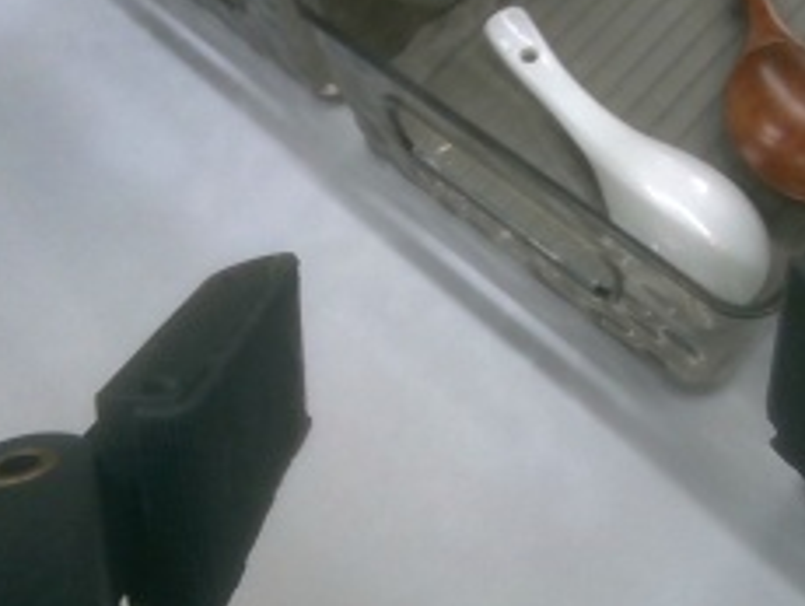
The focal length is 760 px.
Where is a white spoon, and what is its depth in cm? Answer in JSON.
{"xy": [677, 204], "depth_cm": 23.2}
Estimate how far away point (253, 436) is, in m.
0.079
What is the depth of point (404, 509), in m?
0.225
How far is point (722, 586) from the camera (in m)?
0.206
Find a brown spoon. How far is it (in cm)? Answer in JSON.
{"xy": [796, 124], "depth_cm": 23.7}
